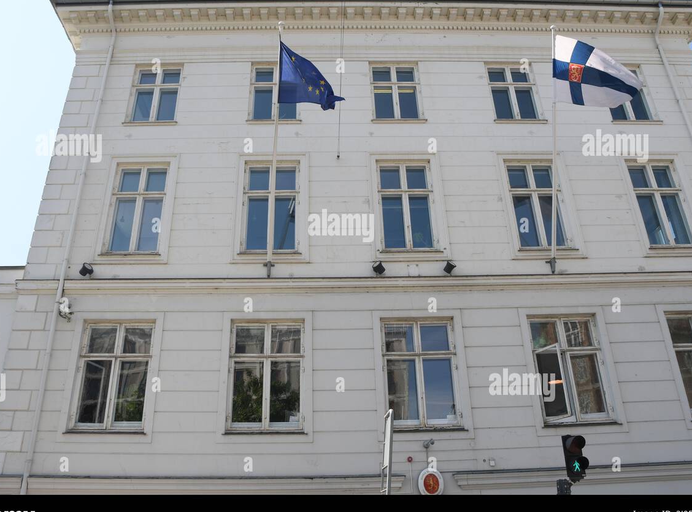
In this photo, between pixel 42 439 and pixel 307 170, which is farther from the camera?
pixel 307 170

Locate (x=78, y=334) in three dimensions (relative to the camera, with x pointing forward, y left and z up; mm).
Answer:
(11112, 5449, -1599)

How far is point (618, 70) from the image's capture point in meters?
11.6

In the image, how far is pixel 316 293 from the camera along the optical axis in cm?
1151

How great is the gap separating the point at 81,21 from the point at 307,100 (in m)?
7.51

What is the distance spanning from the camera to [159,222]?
12.4m

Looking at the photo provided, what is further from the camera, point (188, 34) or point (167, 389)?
point (188, 34)

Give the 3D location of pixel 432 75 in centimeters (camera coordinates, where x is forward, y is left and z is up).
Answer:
(1427, -224, 469)

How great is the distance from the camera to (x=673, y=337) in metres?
11.7

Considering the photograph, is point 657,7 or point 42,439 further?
point 657,7

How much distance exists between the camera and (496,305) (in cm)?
1157

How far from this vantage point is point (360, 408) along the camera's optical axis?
10605 mm

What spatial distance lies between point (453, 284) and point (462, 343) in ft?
4.07

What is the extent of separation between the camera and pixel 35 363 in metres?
10.8

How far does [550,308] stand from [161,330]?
8.11m

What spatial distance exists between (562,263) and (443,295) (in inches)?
110

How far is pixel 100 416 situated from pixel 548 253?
9911mm

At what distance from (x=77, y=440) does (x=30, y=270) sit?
3.81 m

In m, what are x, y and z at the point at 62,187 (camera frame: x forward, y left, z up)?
(12.55, 6.51, 1.56)

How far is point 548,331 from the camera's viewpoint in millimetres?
11606
